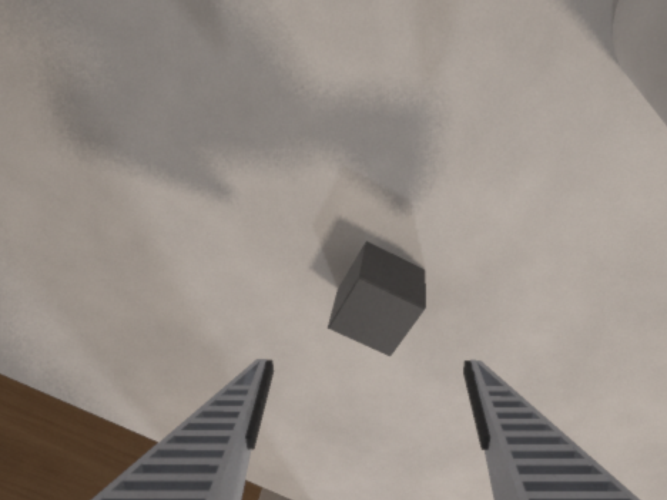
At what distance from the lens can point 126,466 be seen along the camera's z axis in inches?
24.96

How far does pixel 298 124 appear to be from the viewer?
210mm

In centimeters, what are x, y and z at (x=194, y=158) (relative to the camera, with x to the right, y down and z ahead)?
(-6.1, -4.0, 22.5)

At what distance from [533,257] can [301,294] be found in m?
0.11

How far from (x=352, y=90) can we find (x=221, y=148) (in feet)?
0.21

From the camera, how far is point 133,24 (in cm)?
20.1

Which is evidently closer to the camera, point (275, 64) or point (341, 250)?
point (275, 64)

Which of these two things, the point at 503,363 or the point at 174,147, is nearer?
the point at 174,147

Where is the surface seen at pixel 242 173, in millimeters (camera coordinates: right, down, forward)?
(-40, -34, 225)

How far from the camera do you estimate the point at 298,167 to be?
219 millimetres

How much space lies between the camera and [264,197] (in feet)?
0.75

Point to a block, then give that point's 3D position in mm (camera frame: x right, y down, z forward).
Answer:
[379, 299], at (20, 21, 209)

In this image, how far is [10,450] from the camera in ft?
1.94

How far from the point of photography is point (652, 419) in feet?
0.85

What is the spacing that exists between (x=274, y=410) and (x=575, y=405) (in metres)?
0.17

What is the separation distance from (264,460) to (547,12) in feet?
0.96

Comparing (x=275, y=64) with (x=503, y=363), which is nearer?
(x=275, y=64)

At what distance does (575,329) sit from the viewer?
23.9 cm
